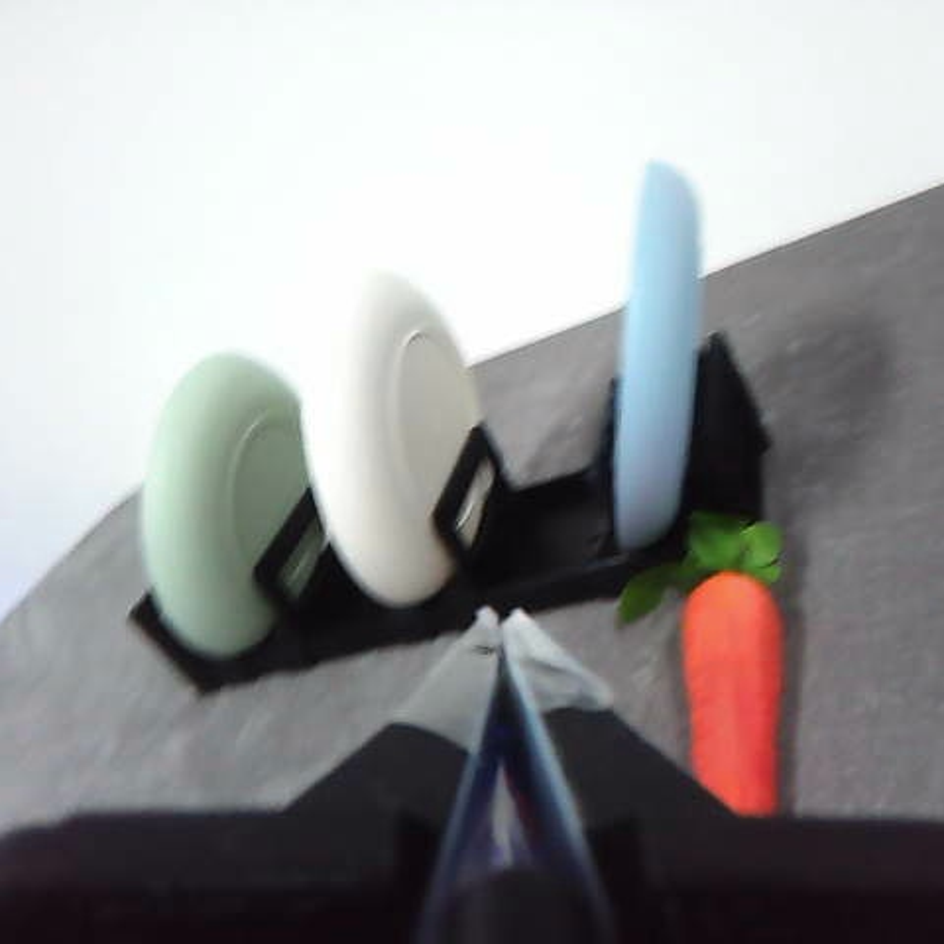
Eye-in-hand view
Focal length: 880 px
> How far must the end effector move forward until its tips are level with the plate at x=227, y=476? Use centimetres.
About 37.6 centimetres.
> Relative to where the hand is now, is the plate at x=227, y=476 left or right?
Hmm, left.
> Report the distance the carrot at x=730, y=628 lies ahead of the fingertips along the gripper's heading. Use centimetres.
20.1 centimetres.
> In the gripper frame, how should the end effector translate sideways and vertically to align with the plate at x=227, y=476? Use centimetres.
Shift 16.3 centimetres left and 12.3 centimetres down.
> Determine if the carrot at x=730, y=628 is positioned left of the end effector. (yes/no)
No.
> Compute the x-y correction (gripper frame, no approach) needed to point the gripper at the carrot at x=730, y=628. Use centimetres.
You'd move 9.4 centimetres right and 12.1 centimetres down.
